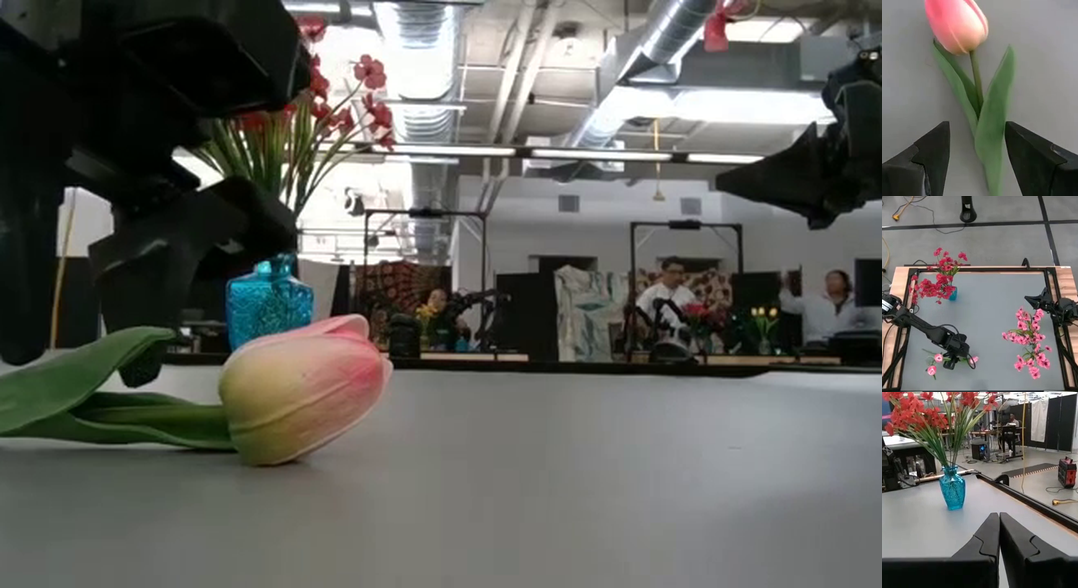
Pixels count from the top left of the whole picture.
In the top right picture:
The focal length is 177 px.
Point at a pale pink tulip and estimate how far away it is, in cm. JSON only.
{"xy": [957, 24], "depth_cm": 10.1}
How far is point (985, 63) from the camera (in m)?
0.14
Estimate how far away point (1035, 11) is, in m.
0.14
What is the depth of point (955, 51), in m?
0.11
